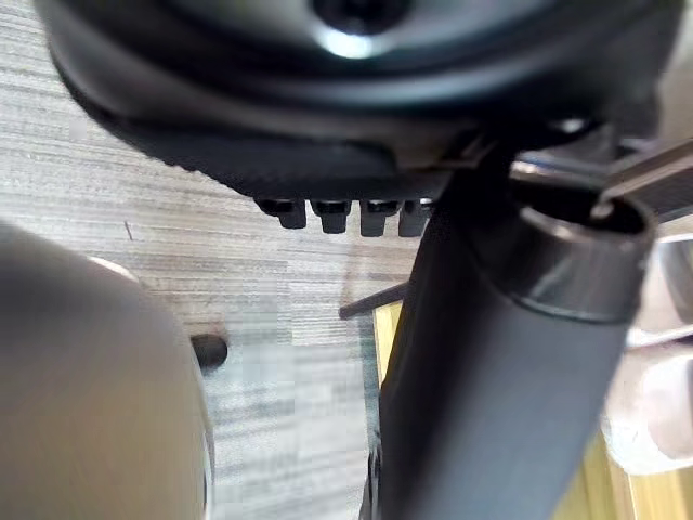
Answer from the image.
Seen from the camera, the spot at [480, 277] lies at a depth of 1.7 in.
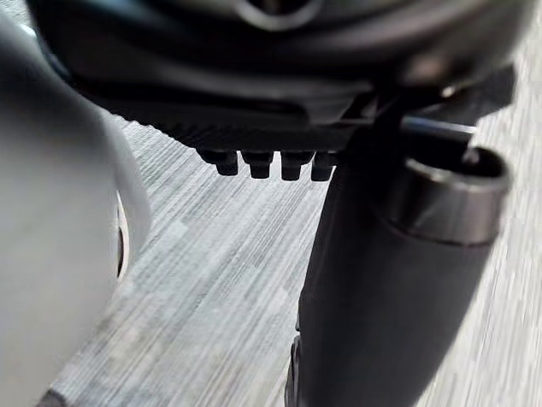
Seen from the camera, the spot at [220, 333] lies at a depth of 20.8 in.
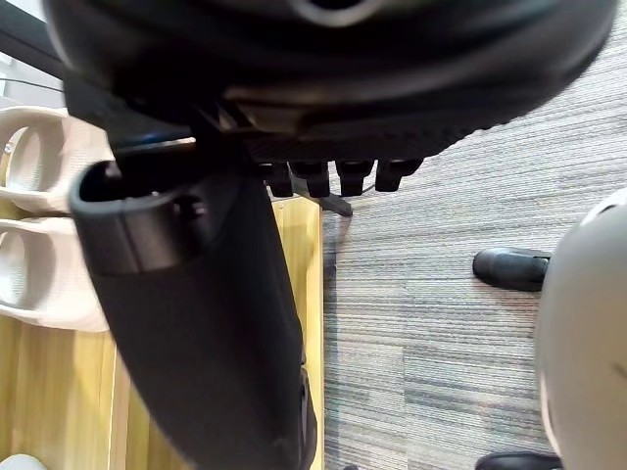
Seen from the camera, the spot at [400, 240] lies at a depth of 23.5 in.
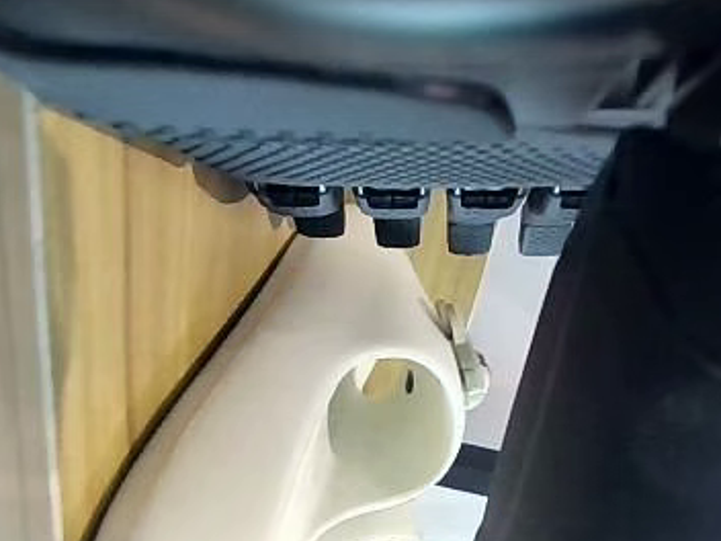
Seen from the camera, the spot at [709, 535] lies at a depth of 1.7 in.
